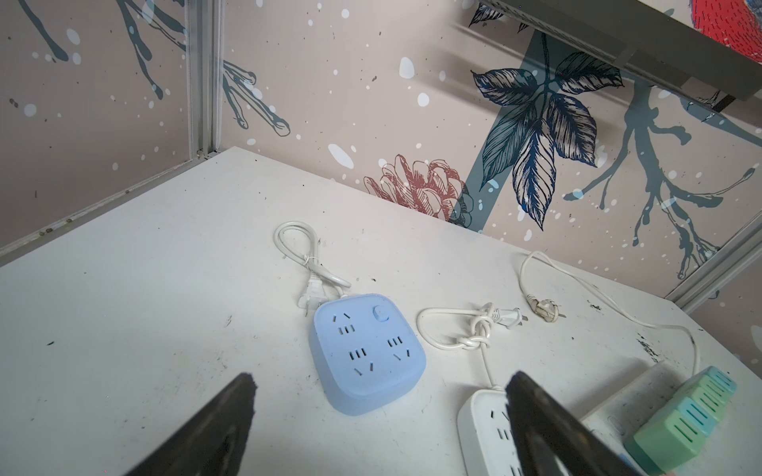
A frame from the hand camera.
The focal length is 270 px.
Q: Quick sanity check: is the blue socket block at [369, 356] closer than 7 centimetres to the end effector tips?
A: No
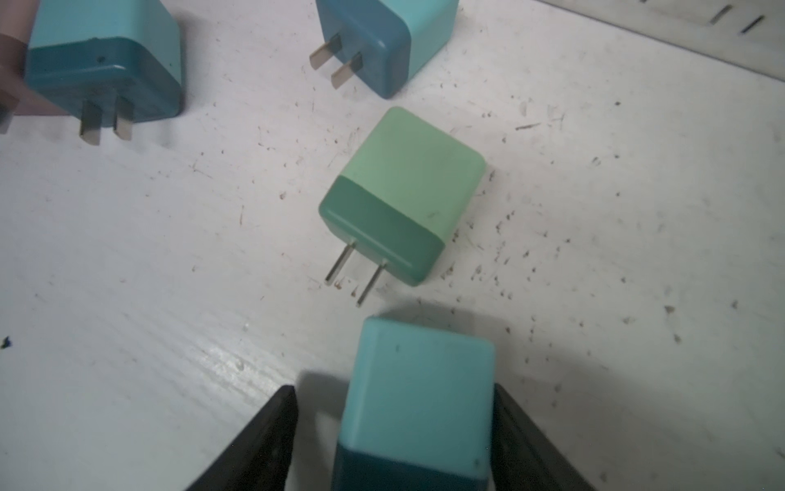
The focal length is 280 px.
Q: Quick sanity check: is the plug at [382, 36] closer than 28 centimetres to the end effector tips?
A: Yes
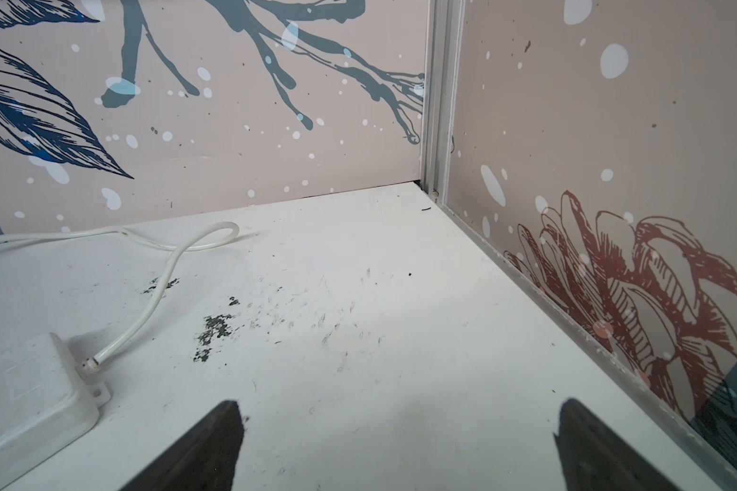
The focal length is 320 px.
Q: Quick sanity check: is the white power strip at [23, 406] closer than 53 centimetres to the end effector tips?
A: Yes
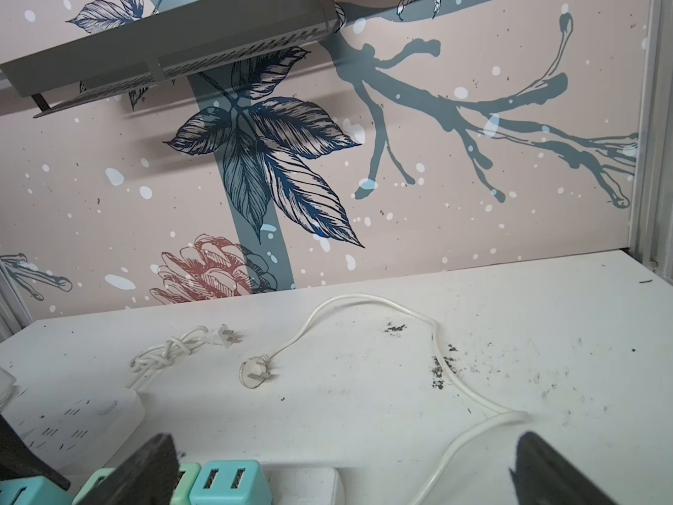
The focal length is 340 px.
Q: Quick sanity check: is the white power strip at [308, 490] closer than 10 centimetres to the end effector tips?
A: No
